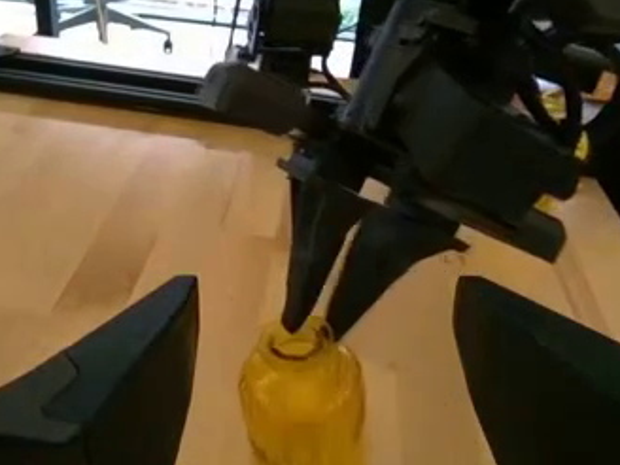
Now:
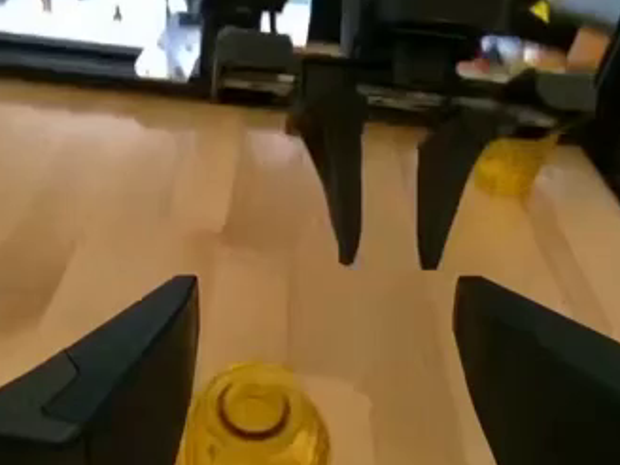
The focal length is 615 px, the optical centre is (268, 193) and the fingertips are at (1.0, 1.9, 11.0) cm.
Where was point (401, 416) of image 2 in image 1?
[423, 389]
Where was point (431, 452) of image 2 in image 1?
[447, 418]
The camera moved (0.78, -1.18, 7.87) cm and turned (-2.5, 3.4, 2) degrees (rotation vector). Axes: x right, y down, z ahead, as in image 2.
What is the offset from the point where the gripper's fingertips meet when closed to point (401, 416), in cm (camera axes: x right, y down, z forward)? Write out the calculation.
In image 1: (423, 389)
Lens distortion: small
With the camera's turn undone = (423, 389) rotated by (2.5, -3.4, -2) degrees = (389, 353)
Shift in y = 353 − 416 = -63 px
Pixels from centre = 353 − 193 = 160 px
Depth = (focal length × move down − pixels from centre × move ahead) ÷ shift = (615 × (-1.18) − 160 × 7.87) ÷ (-63) = (-725.7 − 1259.2) ÷ (-63) = -1984.9 ÷ (-63) = 31.5 cm
Right of the camera ≈ 6.9 cm
Down from the camera ≈ 11.6 cm
Offset = (right, down, depth) − fingertips = (6.9, 11.6, 31.5) − (1.0, 1.9, 11.0) = (5.9, 9.7, 20.5) cm
Between the fingers? no
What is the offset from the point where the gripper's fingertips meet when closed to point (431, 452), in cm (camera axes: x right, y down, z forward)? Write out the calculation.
In image 1: (447, 418)
Lens distortion: small
With the camera's turn undone = (447, 418) rotated by (2.5, -3.4, -2) degrees = (413, 379)
Shift in y = 379 − 452 = -73 px
Pixels from centre = 379 − 193 = 186 px
Depth = (focal length × move down − pixels from centre × move ahead) ÷ shift = (615 × (-1.18) − 186 × 7.87) ÷ (-73) = (-725.7 − 1463.82) ÷ (-73) = -2189.52 ÷ (-73) = 30.0 cm
Right of the camera ≈ 8.0 cm
Down from the camera ≈ 12.8 cm
Offset = (right, down, depth) − fingertips = (8.0, 12.8, 30.0) − (1.0, 1.9, 11.0) = (7.0, 10.9, 19.0) cm
Between the fingers? no
